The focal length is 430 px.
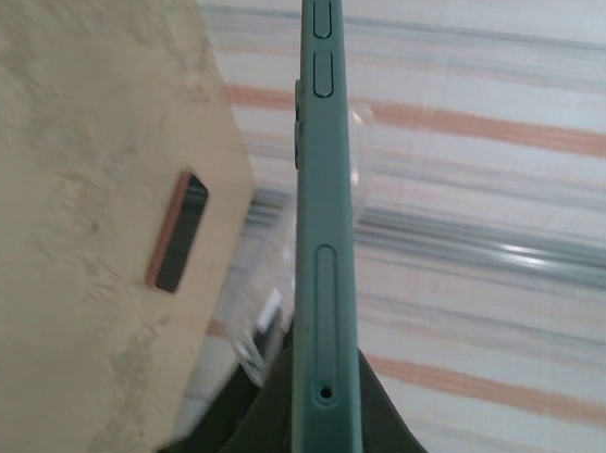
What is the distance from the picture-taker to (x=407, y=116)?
1.864 ft

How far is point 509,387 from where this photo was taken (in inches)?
27.43

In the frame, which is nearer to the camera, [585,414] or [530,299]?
[585,414]

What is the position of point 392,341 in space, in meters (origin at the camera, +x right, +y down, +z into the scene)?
(0.157, 0.202, 0.744)

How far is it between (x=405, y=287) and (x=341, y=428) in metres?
0.750

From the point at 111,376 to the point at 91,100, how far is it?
0.288 meters

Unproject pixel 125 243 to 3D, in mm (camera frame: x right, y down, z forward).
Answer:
(-182, 18, 438)

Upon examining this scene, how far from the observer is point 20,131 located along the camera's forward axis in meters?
0.292

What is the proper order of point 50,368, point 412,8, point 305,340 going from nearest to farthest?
point 305,340 < point 50,368 < point 412,8

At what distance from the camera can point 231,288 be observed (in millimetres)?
810

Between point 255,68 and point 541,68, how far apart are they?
34.3 cm

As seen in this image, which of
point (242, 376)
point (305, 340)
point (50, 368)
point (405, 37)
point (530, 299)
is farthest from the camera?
point (530, 299)

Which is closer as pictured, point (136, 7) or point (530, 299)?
point (136, 7)

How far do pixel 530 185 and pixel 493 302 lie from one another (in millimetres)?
240

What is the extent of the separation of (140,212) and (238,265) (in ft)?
1.265

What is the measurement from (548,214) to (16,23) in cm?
72.0

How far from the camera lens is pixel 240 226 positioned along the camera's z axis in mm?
785

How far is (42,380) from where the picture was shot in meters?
0.359

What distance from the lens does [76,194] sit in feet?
1.170

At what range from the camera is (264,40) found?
51.3 centimetres

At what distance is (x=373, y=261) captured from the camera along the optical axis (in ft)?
2.663

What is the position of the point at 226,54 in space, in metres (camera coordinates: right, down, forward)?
(-0.098, -0.222, 0.547)

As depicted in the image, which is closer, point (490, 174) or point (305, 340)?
point (305, 340)
